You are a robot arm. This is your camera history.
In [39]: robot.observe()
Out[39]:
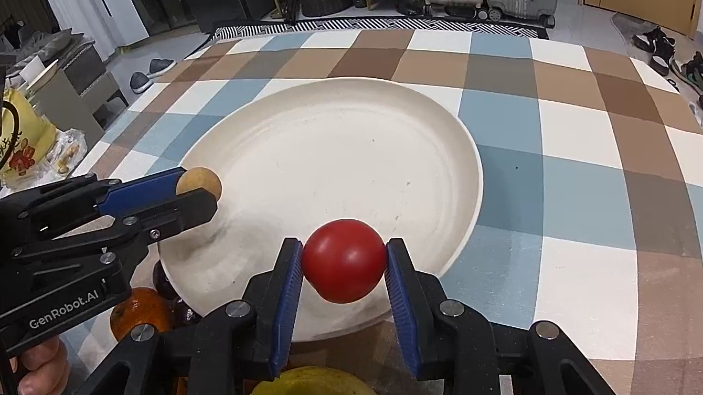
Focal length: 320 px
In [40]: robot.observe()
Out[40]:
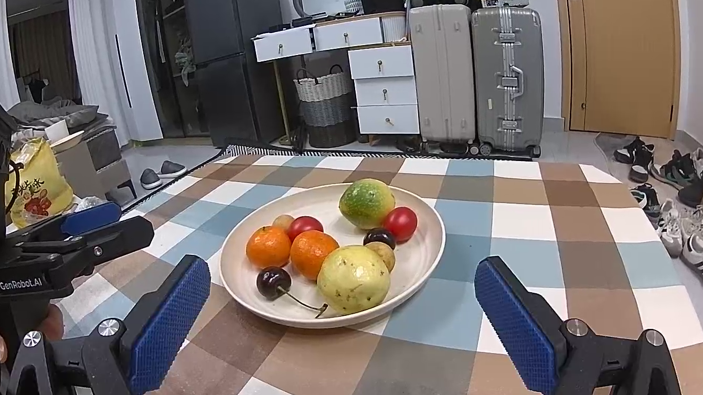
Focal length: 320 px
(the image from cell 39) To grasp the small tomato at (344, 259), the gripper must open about 32 millimeters.
